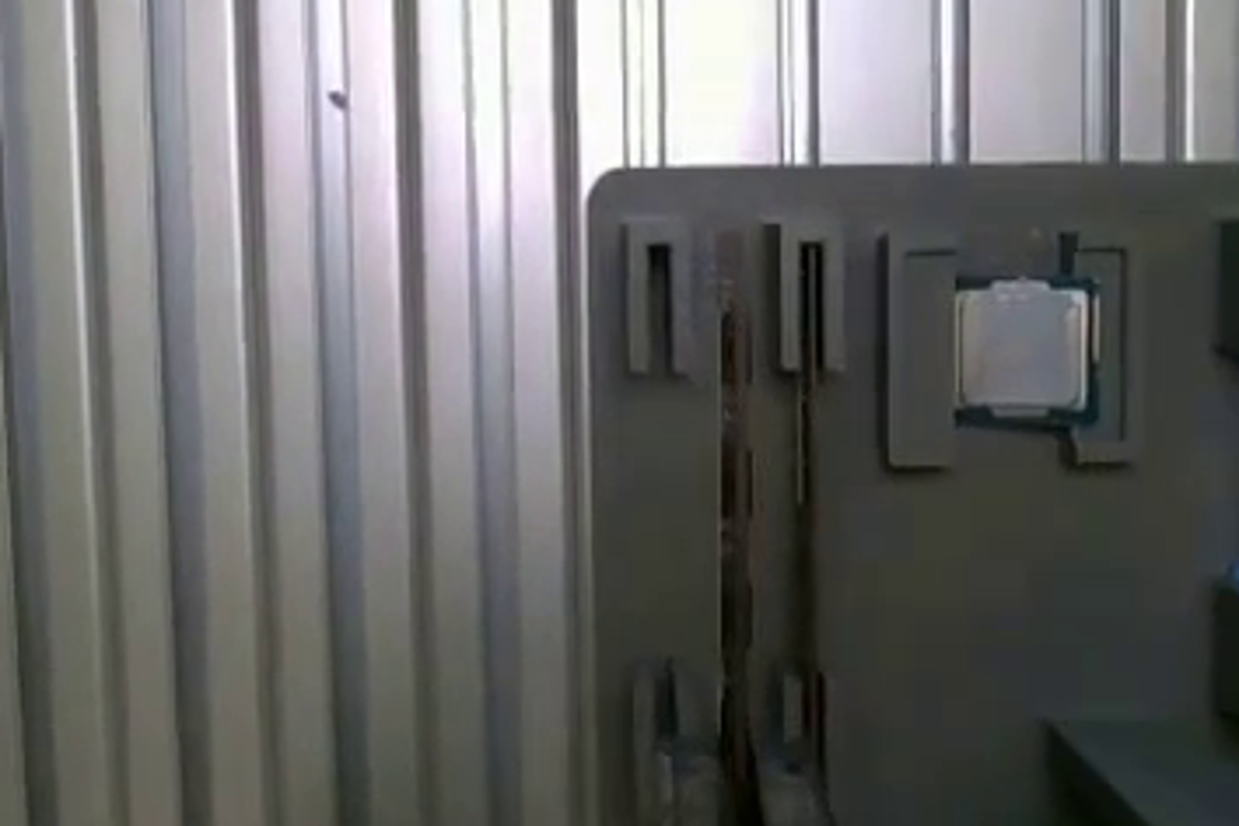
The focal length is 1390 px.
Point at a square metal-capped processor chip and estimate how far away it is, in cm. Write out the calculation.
Pixel: (1027, 348)
Endpoints: (1025, 278), (1025, 421)
Size in pixels = 421 - 278 = 143 px
Physical size: about 3.5 cm
Depth = focal length * physical size / size in pixels = 1390 * 3.5 / 143 = 34.0 cm
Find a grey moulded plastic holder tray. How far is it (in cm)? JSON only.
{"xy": [985, 656], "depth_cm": 35.1}
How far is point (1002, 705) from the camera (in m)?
0.353
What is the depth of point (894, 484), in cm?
34.7
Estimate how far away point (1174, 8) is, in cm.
35.2
